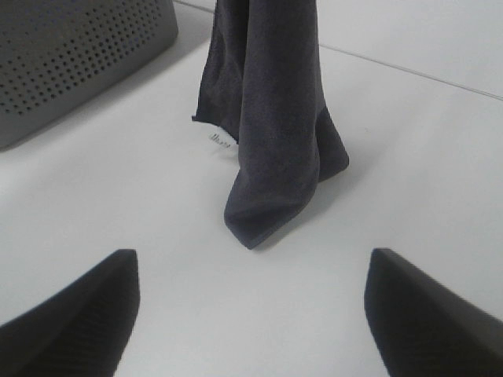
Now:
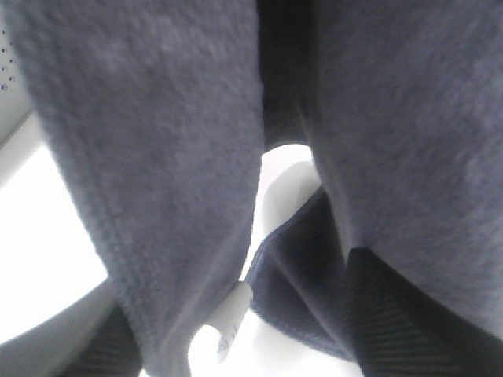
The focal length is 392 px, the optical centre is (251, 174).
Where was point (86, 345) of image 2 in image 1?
on the gripper
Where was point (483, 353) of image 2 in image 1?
on the gripper
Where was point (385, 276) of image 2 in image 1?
on the gripper
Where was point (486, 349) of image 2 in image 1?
on the gripper
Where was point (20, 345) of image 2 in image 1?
on the gripper
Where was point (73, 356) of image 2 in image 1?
on the gripper
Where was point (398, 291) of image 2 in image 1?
on the gripper
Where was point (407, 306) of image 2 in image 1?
on the gripper
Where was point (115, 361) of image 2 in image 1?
on the gripper
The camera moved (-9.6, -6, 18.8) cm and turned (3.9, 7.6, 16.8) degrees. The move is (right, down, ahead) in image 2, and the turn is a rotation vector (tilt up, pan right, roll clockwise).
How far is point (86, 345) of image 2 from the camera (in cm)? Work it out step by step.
In image 1: it moves with the camera, so can't triangulate
Depth by eye ≈ 7.0 cm
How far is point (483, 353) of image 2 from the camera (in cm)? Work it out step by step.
In image 1: it moves with the camera, so can't triangulate
Depth by eye ≈ 6.7 cm
